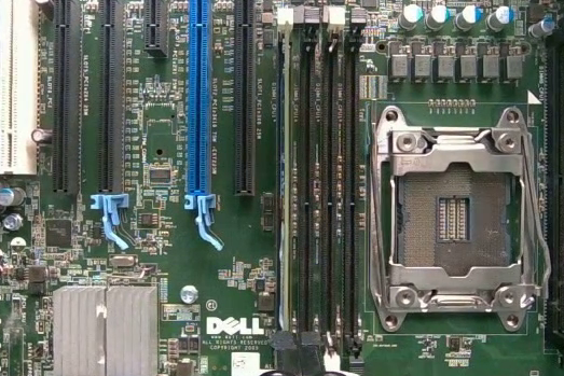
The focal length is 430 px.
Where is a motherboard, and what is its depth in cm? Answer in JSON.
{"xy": [179, 276], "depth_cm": 19.9}
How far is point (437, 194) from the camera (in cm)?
19.6
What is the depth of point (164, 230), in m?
0.200
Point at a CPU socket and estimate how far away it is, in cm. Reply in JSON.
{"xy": [454, 207], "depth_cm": 19.6}
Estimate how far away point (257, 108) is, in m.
0.200
